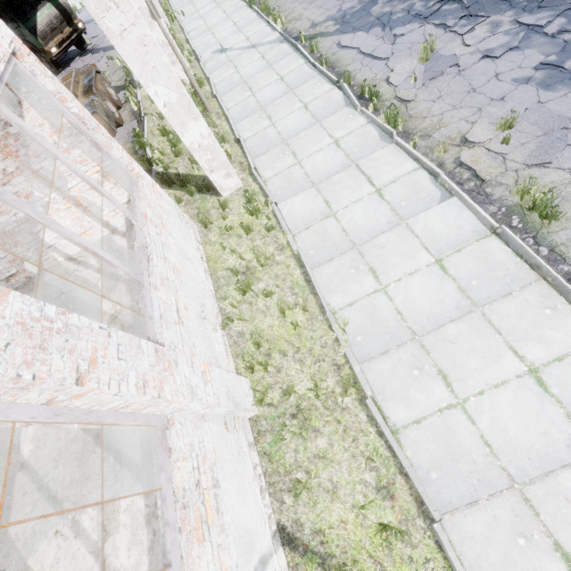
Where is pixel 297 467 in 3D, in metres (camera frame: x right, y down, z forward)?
(0.18, 2.67, 4.18)

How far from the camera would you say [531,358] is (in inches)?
152

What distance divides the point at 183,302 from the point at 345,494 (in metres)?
3.62

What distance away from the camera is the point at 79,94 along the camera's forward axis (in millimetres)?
10305

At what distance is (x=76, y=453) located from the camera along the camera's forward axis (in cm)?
409

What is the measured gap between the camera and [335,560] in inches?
141

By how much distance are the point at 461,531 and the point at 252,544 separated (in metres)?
2.44

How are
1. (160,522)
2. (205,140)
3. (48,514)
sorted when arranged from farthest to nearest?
(205,140) → (48,514) → (160,522)

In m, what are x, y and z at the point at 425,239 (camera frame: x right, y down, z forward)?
(2.48, -0.82, 5.07)

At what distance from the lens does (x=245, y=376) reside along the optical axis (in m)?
5.05

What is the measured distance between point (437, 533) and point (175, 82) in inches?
306

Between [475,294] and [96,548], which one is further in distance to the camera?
[475,294]

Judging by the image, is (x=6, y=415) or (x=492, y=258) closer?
(x=6, y=415)

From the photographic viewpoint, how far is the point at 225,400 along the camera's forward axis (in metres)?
3.88

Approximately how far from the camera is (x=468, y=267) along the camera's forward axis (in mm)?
4641

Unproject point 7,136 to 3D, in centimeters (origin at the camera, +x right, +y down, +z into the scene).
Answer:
(-424, -228, 435)

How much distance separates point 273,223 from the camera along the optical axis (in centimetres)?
645

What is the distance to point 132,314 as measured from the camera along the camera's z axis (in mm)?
4945

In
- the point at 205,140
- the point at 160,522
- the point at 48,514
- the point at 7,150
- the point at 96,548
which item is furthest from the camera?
the point at 205,140

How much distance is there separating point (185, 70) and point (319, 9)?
19.1 ft

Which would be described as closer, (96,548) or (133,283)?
(96,548)

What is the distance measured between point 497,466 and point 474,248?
124 inches

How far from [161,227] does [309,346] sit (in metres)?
3.39
